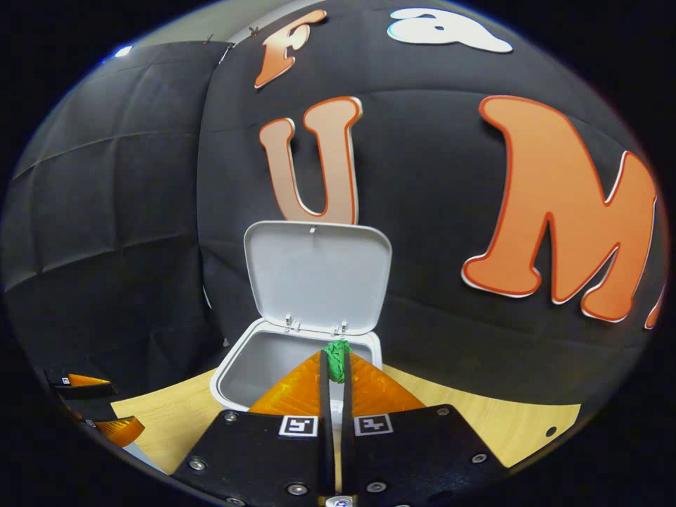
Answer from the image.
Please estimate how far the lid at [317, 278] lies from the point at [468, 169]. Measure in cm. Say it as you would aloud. Twenty-six centimetres
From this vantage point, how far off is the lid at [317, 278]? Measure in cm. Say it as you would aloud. Twenty-nine centimetres
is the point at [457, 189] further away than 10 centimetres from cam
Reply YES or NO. YES
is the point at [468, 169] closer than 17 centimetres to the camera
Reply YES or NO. NO
